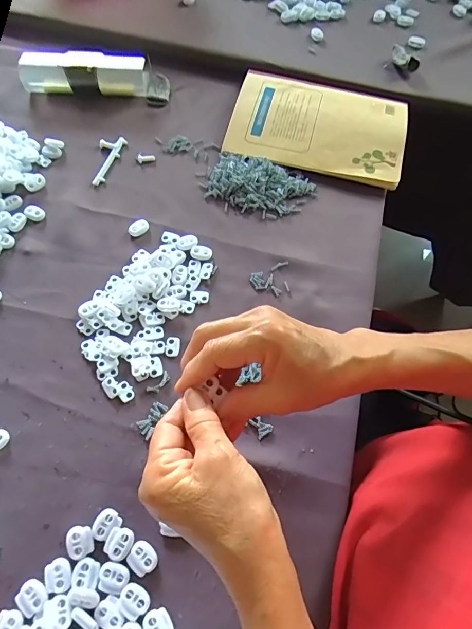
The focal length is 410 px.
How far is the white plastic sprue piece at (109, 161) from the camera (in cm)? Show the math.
Opposite edges: (121, 136), (92, 185)
Real span ≈ 6.6 cm
Span in the image = √((121 - 92)² + (185 - 136)²) = 57 px
Depth = focal length · real span / span in the image = 410 · 6.6 / 57 = 47.5 cm
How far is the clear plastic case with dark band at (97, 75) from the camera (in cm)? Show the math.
Opposite edges: (18, 67), (169, 82)
Real span ≈ 19.1 cm
Span in the image = √((169 - 18)² + (82 - 67)²) = 152 px
Depth = focal length · real span / span in the image = 410 · 19.1 / 152 = 51.5 cm
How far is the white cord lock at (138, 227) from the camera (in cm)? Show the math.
Opposite edges: (129, 234), (148, 222)
Real span ≈ 2.4 cm
Span in the image = √((148 - 129)² + (234 - 222)²) = 22 px
Depth = focal length · real span / span in the image = 410 · 2.4 / 22 = 44.7 cm
